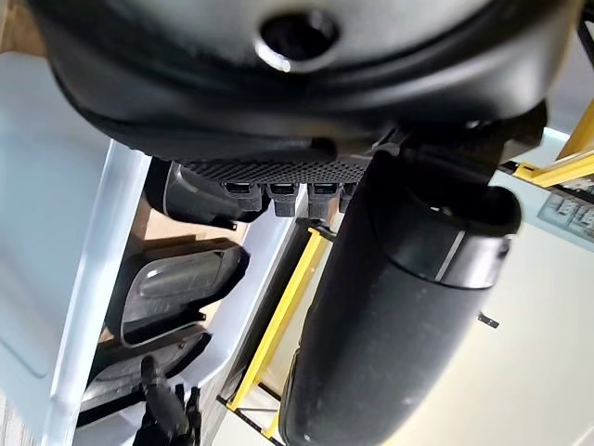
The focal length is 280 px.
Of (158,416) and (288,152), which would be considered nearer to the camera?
(288,152)

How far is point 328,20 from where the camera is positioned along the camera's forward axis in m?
0.040

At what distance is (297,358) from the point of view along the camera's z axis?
86mm

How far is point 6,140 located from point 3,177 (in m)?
0.043

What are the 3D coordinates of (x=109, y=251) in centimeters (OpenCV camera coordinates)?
(-17.0, 1.3, 23.8)

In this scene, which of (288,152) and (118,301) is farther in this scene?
(118,301)

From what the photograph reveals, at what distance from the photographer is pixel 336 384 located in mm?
72

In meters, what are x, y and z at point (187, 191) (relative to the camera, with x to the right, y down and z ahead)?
(-0.161, -0.058, 0.369)

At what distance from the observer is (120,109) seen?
0.174 feet

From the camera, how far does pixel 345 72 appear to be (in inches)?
1.81

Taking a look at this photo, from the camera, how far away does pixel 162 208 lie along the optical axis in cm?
34.7

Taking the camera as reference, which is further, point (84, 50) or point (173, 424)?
point (173, 424)

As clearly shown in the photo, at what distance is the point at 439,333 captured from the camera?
60 mm

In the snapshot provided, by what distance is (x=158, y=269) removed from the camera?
36.7 cm

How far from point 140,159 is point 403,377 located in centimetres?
23.4

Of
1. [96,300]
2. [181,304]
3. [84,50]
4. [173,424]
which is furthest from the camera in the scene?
[181,304]

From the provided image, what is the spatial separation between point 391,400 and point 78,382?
0.343 meters

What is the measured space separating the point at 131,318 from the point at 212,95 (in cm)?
39.7

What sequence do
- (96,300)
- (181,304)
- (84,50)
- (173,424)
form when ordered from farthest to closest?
(181,304) > (173,424) > (96,300) > (84,50)

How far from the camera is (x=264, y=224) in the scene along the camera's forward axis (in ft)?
1.990

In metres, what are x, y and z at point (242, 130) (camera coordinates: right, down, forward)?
(-0.013, -0.020, 0.053)

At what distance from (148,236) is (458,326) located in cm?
39.3

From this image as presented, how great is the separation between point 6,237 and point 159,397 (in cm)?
26.7
